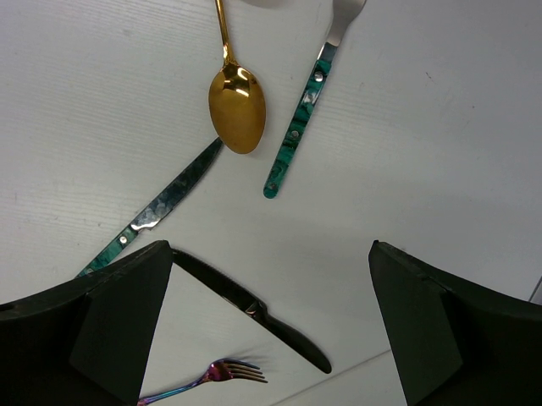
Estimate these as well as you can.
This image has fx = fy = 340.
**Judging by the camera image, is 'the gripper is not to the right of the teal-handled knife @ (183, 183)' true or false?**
false

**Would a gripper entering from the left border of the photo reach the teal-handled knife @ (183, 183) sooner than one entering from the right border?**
yes

